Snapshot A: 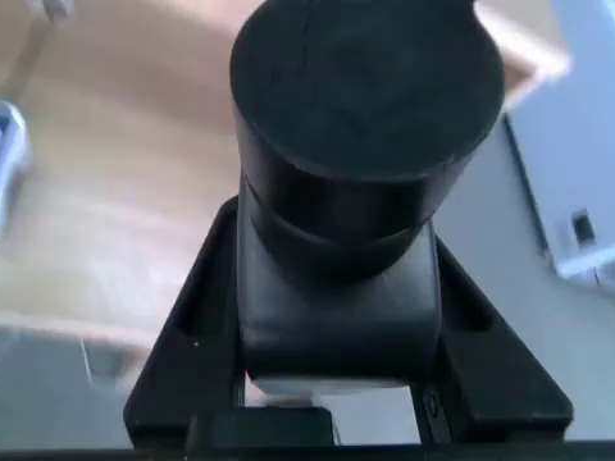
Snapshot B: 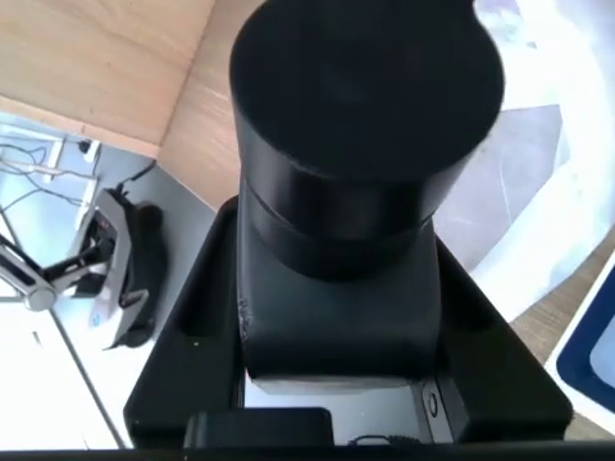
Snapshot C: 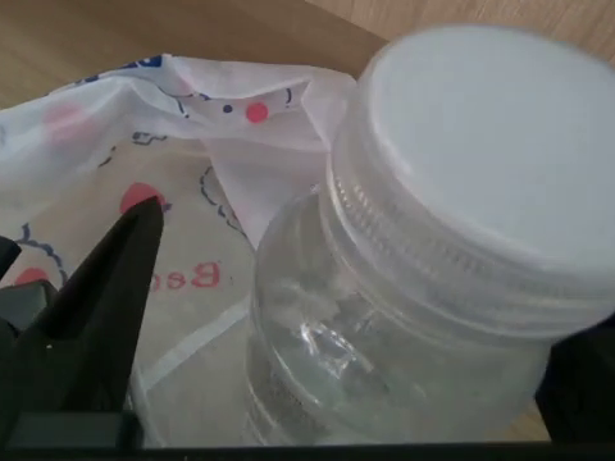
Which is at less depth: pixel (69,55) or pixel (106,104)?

Of pixel (69,55) and pixel (106,104), the one in front from the camera's view is pixel (106,104).

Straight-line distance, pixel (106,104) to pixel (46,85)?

In the real scene, pixel (106,104) and pixel (46,85) are separated by 14.2 centimeters, point to point.

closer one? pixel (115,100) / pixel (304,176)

Looking at pixel (115,100) and pixel (304,176), what sits nearer the lens is pixel (115,100).

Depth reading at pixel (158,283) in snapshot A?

The picture puts pixel (158,283) in snapshot A at a depth of 43.3 centimeters.

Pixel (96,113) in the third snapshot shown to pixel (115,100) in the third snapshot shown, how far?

Pixel (96,113) in the third snapshot shown and pixel (115,100) in the third snapshot shown sit about 1.2 centimeters from each other.

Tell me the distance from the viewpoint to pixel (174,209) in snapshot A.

The range from the camera to pixel (174,209) in snapshot A is 47.9 centimeters.

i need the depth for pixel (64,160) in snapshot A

In camera coordinates, pixel (64,160) in snapshot A has a depth of 43.7 centimeters.

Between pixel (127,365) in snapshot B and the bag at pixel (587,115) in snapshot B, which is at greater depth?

Between the bag at pixel (587,115) in snapshot B and pixel (127,365) in snapshot B, the one that lies farther from the camera is pixel (127,365) in snapshot B.

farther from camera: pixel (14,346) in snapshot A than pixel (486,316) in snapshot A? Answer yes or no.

yes

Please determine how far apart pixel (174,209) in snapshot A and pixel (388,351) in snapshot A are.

In the real scene, pixel (174,209) in snapshot A and pixel (388,351) in snapshot A are separated by 43.7 centimeters, point to point.

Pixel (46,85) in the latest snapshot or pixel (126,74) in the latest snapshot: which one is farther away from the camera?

Comparing how far pixel (46,85) in the latest snapshot and pixel (126,74) in the latest snapshot are from the camera, the farther is pixel (46,85) in the latest snapshot.

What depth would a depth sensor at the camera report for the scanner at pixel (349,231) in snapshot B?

The depth of the scanner at pixel (349,231) in snapshot B is 5.7 centimeters.

